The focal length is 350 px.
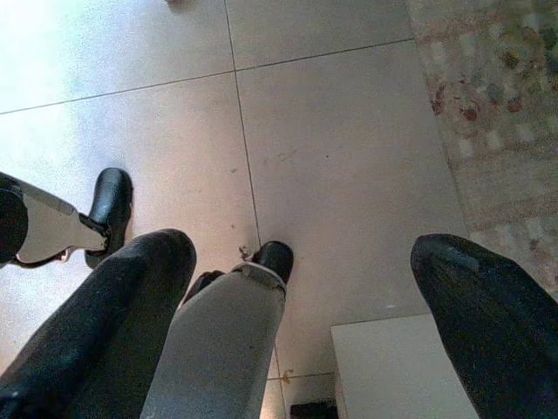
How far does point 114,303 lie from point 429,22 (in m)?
0.72

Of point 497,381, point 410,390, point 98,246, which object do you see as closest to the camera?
point 497,381

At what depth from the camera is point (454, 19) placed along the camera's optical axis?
62.1cm

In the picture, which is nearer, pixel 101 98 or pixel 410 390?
pixel 410 390

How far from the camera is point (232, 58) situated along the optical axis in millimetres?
642

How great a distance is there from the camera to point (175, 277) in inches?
3.55

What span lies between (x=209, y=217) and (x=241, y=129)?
170mm

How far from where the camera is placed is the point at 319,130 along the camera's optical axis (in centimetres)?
63.0

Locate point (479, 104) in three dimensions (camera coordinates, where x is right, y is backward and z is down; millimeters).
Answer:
(349, -616, -178)

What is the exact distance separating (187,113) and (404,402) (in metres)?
0.56

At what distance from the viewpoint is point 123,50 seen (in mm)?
655

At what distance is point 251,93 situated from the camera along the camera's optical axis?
639 mm

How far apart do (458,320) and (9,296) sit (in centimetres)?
81.5

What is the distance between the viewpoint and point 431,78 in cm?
62.3

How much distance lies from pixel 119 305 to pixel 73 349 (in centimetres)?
1.0

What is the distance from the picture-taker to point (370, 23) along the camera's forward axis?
2.059 ft

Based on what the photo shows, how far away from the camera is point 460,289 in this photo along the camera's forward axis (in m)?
0.08

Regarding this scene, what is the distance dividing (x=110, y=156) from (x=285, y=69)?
36.2cm

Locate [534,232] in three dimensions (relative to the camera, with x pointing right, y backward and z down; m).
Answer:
(0.438, -0.604, 0.046)

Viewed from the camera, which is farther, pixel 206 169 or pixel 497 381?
pixel 206 169

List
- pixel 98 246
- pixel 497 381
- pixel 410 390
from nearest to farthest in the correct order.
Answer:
pixel 497 381 < pixel 410 390 < pixel 98 246

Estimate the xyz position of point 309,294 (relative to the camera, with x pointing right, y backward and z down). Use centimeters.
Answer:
(5.2, -63.1, 15.9)
